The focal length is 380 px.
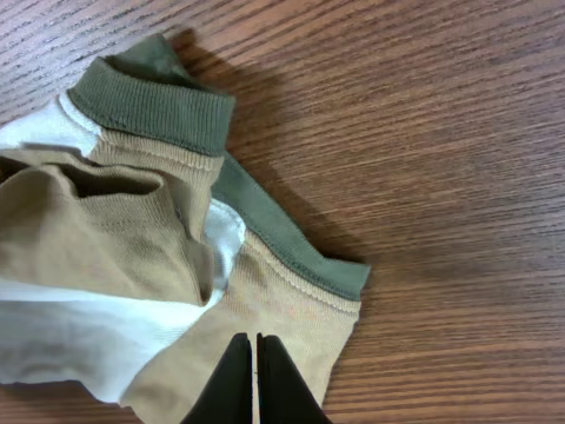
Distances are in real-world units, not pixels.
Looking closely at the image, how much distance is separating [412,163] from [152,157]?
0.247ft

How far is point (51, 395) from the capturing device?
20.9cm

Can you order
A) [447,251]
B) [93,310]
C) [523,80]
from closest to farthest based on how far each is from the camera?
[523,80], [447,251], [93,310]

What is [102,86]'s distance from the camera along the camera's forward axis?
100 mm

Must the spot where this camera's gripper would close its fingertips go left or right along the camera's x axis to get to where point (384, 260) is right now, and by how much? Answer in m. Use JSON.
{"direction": "right", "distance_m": 0.040}

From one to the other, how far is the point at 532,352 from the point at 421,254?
0.182 feet

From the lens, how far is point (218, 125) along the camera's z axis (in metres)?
0.101

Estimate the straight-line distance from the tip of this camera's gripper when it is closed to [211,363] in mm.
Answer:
80

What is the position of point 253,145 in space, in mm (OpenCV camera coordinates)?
(-9, -21, 121)

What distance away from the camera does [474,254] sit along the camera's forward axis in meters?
0.125

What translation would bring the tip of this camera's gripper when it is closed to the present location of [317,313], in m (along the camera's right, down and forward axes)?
(0.017, 0.002, 0.042)

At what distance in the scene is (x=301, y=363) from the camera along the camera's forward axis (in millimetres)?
152

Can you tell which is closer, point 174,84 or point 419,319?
point 174,84

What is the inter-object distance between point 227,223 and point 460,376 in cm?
10.6

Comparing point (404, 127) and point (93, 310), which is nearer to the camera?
point (404, 127)

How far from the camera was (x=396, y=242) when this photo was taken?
12.7cm

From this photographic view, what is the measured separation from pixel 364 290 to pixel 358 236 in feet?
0.073

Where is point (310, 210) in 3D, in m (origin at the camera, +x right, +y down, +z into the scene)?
(0.009, -0.001, 0.128)

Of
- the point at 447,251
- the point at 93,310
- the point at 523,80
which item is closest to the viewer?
the point at 523,80

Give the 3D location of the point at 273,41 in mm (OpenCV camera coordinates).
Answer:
(-3, -48, 106)

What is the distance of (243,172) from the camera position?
0.124m

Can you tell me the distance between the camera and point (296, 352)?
0.150m

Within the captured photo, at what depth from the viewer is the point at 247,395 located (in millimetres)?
68

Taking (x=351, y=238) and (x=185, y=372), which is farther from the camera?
(x=185, y=372)

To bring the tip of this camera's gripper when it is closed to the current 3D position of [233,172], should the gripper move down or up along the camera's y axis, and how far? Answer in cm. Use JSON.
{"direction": "up", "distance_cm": 4.7}

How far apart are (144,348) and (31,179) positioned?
9.2 cm

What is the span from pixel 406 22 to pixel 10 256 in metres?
0.147
